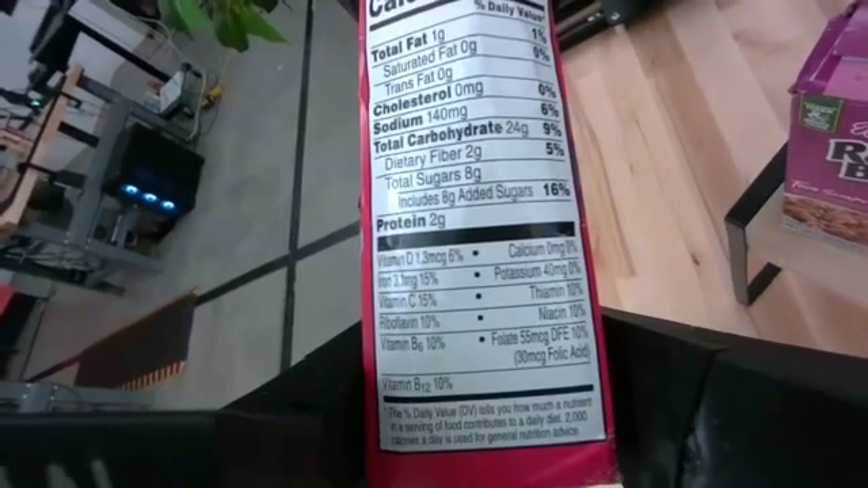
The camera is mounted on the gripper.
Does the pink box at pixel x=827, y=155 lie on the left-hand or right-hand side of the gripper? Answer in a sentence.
Horizontally, the pink box at pixel x=827, y=155 is offset from the gripper to the right.
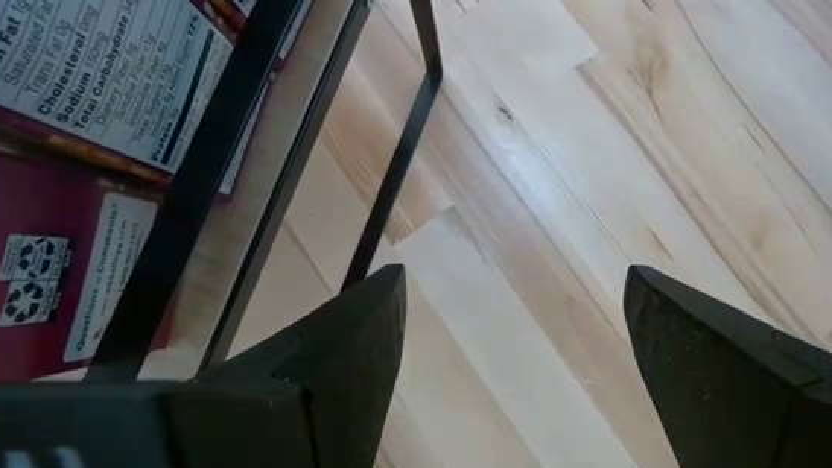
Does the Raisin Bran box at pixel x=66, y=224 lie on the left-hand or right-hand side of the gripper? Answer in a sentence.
Horizontally, the Raisin Bran box at pixel x=66, y=224 is offset from the gripper to the left.
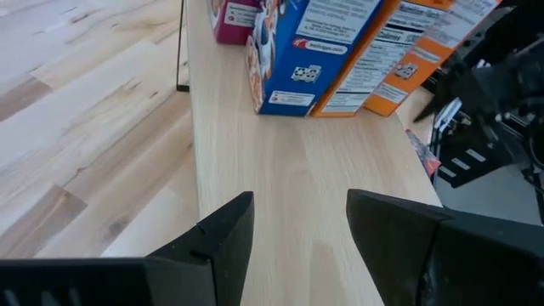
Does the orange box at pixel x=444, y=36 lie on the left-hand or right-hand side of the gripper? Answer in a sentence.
Horizontally, the orange box at pixel x=444, y=36 is offset from the gripper to the right.
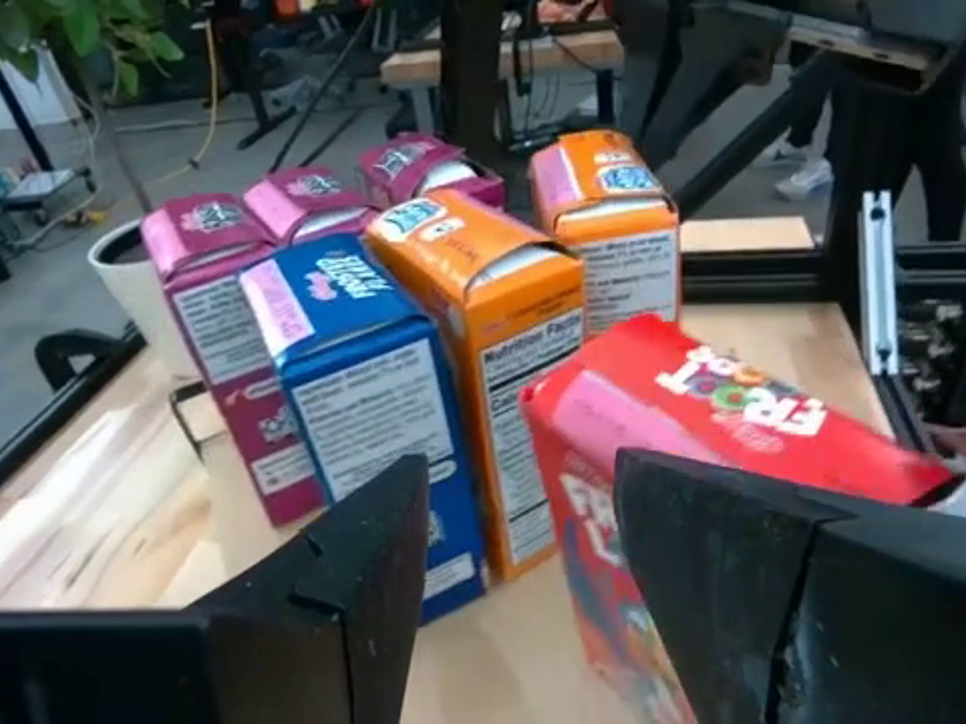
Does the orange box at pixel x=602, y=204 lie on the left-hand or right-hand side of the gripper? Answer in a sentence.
Horizontally, the orange box at pixel x=602, y=204 is offset from the gripper to the right.
